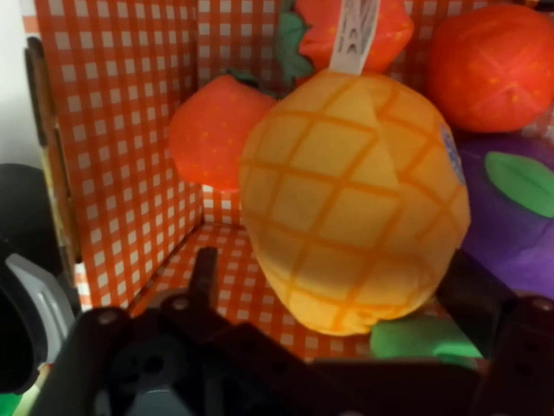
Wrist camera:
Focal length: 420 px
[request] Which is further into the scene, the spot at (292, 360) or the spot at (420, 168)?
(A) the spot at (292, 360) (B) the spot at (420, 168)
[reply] B
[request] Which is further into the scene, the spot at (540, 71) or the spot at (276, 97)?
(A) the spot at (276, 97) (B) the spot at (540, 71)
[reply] A
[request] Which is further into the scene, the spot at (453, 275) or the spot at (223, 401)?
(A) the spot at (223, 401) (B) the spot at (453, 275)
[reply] B
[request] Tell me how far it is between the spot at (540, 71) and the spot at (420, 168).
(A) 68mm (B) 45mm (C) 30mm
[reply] A
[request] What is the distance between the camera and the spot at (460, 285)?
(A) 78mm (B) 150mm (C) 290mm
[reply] B
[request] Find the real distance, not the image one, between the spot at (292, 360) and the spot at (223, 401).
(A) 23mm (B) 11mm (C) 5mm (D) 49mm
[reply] A
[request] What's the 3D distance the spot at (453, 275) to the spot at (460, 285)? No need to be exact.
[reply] 5mm
